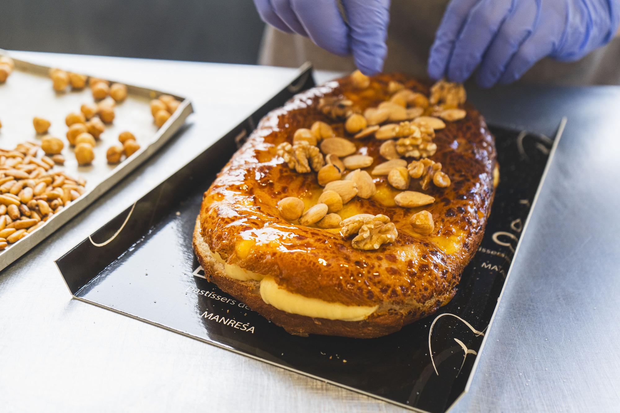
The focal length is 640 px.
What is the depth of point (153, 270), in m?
0.37
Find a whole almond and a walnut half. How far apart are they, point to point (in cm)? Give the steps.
Whole almond: pixel (413, 199), depth ≈ 37.5 cm
Walnut half: pixel (369, 231), depth ≈ 33.8 cm
Difference in the image plane ≈ 3.4 cm
Depth difference = 37.5 - 33.8 = 3.7 cm
Total distance = sqrt(difference in the image plane^2 + depth difference^2) = sqrt(3.4^2 + 3.7^2) = 5.0 cm
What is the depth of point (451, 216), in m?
0.37
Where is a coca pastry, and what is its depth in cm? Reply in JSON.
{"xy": [352, 207], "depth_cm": 37.6}
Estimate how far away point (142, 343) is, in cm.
33.5
